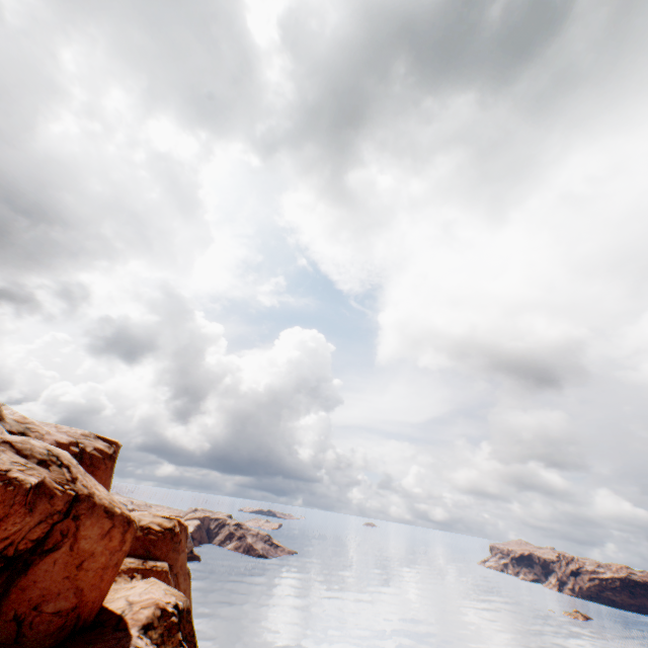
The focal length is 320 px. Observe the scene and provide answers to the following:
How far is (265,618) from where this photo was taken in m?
70.8

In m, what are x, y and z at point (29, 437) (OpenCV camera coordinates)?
(-24.03, 9.31, 26.47)

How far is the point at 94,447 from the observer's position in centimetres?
3478

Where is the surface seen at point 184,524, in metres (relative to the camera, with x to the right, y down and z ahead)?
(-22.29, 32.18, 51.88)

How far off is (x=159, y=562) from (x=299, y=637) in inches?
1644

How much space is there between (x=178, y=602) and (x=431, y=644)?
7004cm

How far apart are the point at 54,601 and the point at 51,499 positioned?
739 cm

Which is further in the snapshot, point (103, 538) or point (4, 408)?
point (4, 408)

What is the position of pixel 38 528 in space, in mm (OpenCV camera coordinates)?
(-19546, 13991, 22219)

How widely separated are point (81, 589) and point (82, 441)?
46.1 feet

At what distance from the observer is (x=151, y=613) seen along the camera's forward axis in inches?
1063

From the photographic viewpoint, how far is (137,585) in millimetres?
31469

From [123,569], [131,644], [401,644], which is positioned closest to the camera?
[131,644]

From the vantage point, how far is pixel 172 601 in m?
29.5

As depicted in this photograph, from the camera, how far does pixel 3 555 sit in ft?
66.2

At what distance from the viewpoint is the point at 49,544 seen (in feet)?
76.8

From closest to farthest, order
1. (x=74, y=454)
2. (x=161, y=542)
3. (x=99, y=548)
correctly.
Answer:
(x=99, y=548)
(x=74, y=454)
(x=161, y=542)

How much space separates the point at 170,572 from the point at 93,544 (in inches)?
897

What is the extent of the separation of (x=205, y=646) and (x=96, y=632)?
4408cm

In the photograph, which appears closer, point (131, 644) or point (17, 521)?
point (17, 521)

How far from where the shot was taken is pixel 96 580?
1018 inches

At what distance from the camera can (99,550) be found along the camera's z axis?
86.8 ft
